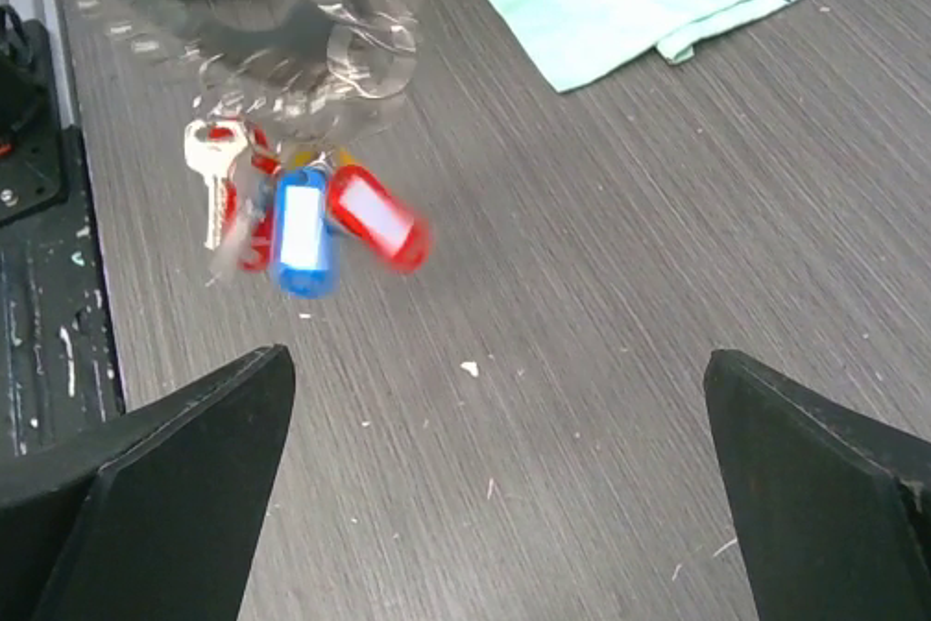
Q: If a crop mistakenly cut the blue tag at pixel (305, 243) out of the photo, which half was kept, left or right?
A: Right
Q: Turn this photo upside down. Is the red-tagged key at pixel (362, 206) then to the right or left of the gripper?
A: Right
